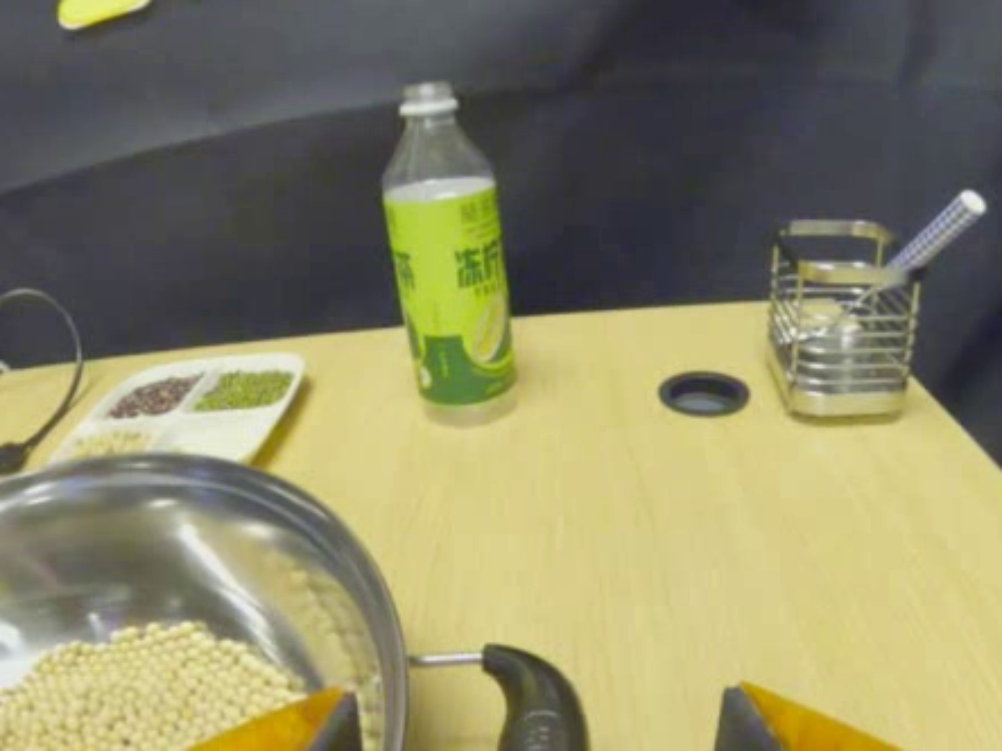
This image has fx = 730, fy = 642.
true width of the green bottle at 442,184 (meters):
0.058
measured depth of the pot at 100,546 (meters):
0.265
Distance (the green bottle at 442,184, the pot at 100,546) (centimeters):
25.7
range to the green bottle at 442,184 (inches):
14.0
